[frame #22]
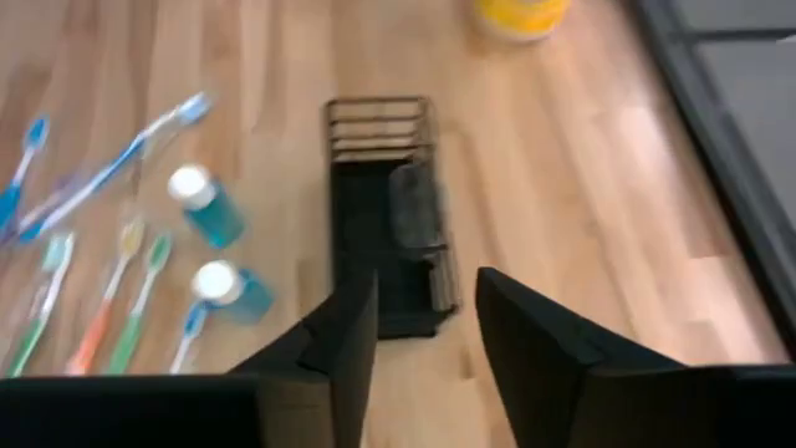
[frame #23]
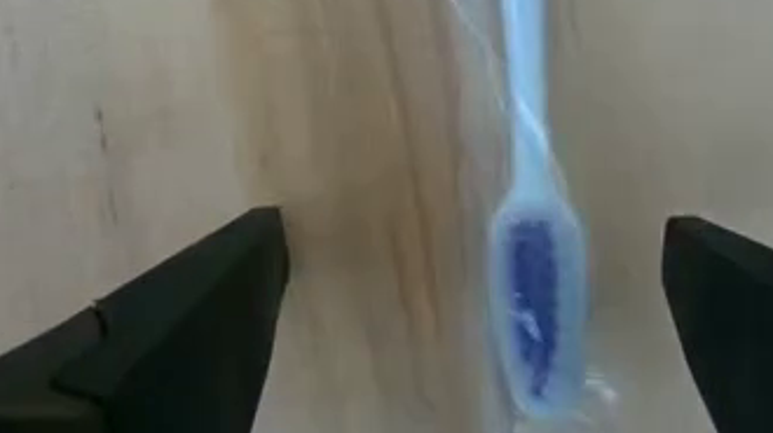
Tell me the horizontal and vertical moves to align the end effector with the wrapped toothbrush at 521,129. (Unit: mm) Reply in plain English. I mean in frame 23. Depth aside, aligning with the wrapped toothbrush at 521,129 needs a move of 7 mm to the right and 14 mm up.
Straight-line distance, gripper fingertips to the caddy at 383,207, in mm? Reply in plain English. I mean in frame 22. The gap between the jaw tips and the caddy at 383,207 is about 248 mm.
